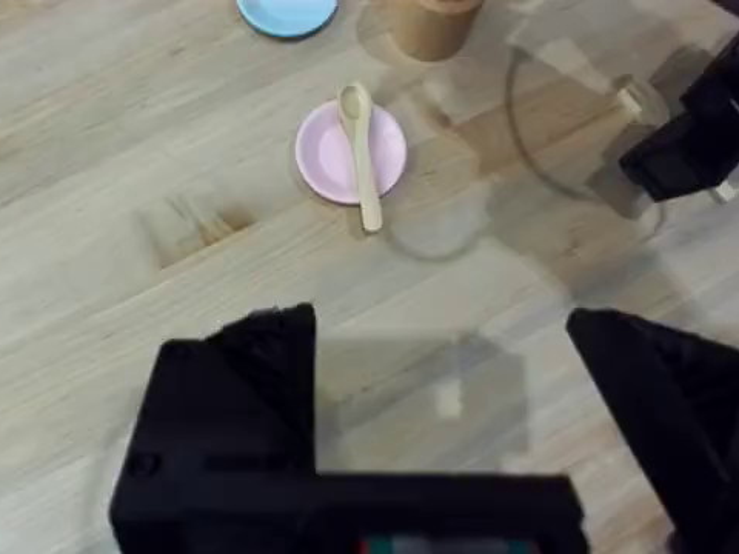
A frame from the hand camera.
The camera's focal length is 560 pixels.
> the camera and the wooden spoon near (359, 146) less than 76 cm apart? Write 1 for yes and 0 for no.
1
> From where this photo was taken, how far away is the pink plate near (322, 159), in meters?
0.406 m
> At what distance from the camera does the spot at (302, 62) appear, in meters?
0.423 m
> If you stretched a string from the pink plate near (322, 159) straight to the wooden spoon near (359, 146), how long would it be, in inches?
1.1 in
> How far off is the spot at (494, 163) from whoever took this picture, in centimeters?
42.6 cm
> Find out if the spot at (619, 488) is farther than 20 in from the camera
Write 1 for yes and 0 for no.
0
